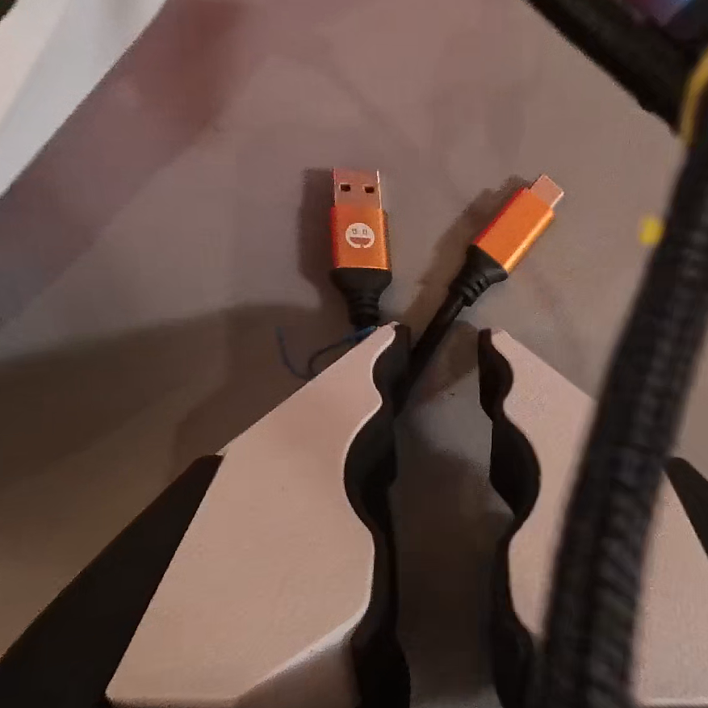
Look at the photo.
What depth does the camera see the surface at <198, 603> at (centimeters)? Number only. 7.6
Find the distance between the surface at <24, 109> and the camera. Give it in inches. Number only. 4.1
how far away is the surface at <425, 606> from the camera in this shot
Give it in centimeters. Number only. 13.5
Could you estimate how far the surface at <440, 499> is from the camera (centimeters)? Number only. 14.3
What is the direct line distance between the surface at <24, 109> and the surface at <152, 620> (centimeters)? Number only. 7.5
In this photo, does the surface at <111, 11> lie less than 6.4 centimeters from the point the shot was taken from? No.
